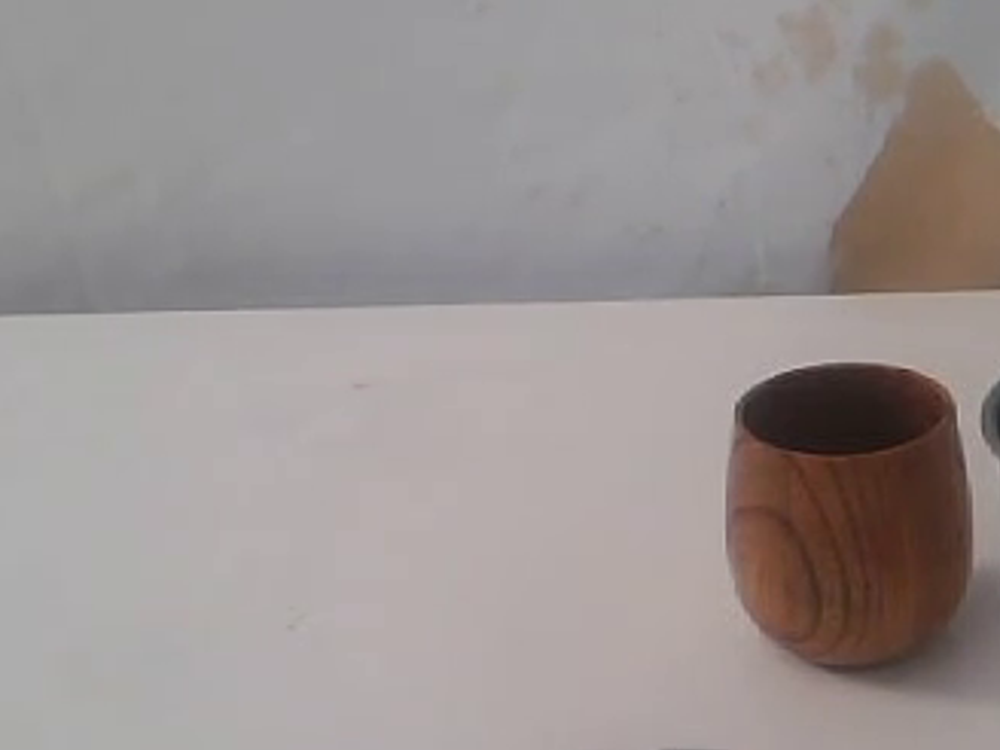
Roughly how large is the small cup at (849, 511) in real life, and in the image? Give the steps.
Physical span ≈ 9.2 cm
Edges: (849, 364), (849, 666)
Apparent span = 666 - 364 = 302 px
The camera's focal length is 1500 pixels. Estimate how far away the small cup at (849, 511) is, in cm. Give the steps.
Distance from the camera = focal length · physical span / apparent span = 1500 · 9.2 / 302 = 45.7 cm
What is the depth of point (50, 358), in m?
0.74
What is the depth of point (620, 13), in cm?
70.1
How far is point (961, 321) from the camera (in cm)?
69.4
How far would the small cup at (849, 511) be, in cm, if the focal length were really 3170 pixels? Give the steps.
Distance from the camera = focal length · physical span / apparent span = 3170 · 9.2 / 302 = 96.6 cm
